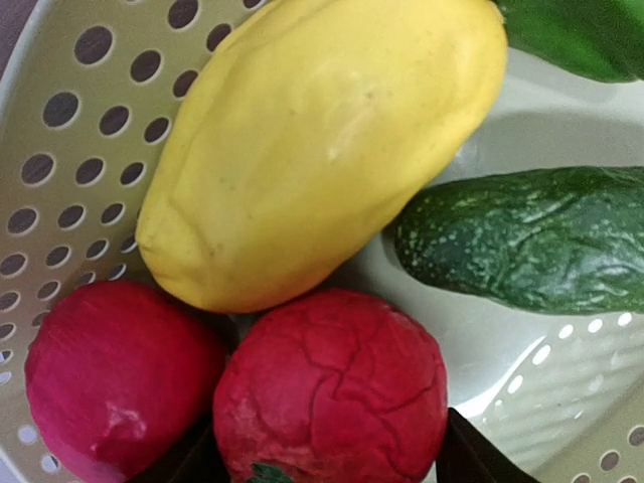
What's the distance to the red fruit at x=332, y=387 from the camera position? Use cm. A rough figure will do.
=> 6 centimeters.
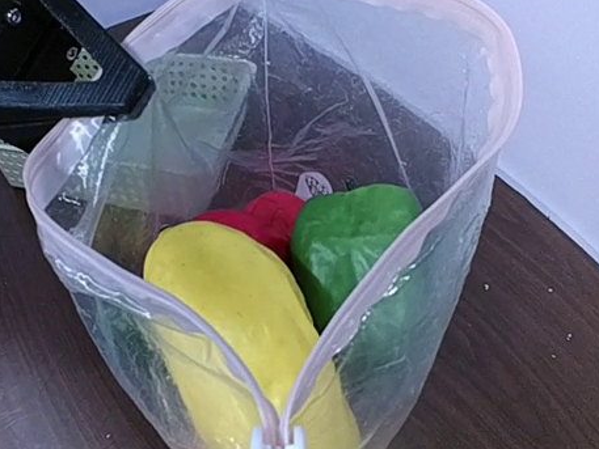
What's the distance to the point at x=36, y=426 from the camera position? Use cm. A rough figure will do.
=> 32 centimeters.
